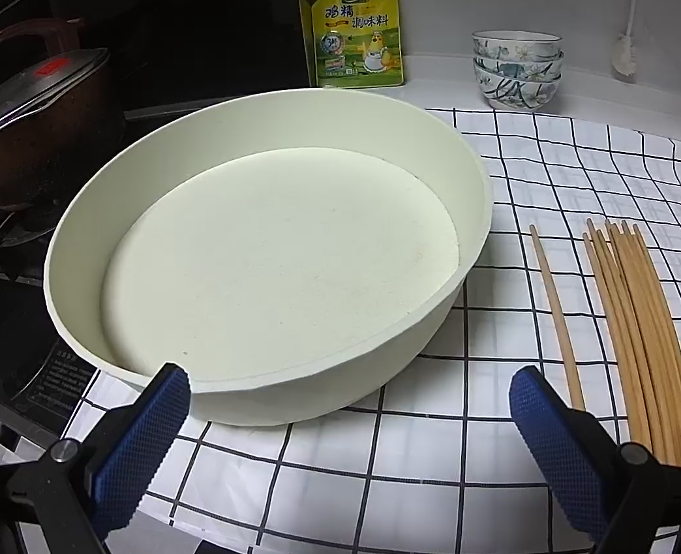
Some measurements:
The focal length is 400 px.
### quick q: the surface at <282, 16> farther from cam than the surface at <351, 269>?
yes

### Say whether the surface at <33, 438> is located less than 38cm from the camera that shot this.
yes

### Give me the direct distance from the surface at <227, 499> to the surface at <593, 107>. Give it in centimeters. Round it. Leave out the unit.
64

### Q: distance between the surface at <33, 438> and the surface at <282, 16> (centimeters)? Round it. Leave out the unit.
53

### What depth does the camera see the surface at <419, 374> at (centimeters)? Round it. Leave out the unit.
23

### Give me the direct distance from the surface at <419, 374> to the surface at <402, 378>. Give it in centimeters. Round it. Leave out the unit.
1

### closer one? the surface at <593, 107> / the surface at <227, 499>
surface at <227, 499>

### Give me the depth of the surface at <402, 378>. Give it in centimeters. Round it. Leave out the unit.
22

